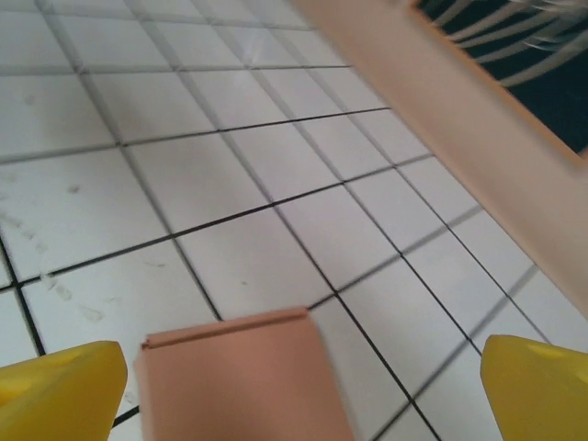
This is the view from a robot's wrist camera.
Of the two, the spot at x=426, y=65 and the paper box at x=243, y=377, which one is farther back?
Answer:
the spot at x=426, y=65
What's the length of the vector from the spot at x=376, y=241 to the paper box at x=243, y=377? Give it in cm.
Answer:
around 19.4 centimetres
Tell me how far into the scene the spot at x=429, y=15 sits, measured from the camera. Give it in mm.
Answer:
around 512 millimetres
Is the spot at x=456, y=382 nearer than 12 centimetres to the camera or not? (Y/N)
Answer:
N
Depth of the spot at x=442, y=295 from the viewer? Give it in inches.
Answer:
around 14.1 inches
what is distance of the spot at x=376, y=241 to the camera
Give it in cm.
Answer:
around 36.8 centimetres
